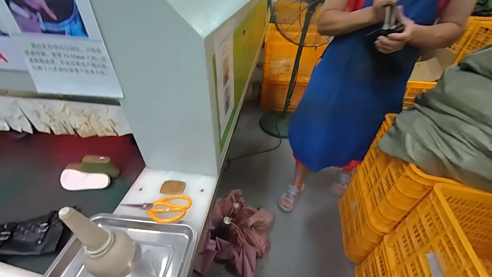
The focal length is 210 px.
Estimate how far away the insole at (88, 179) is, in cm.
65.9
